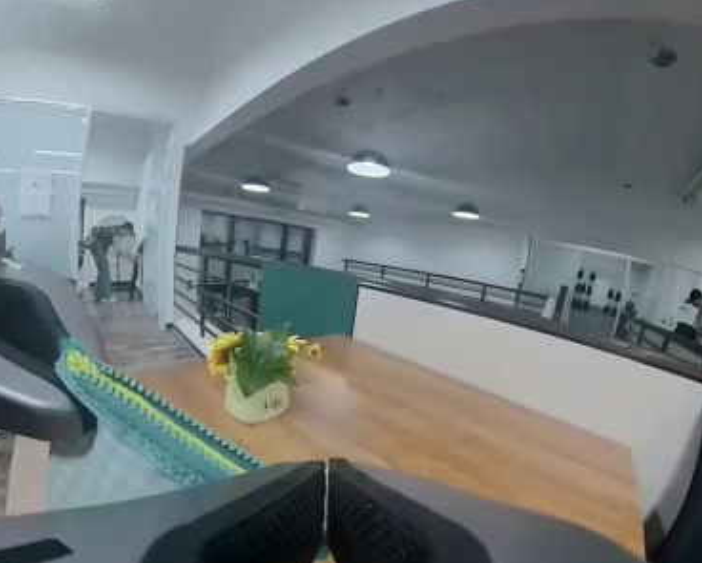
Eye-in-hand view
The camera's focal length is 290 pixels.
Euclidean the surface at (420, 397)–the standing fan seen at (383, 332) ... Standing fan not visible
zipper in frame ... Yes
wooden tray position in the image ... No wooden tray in this image
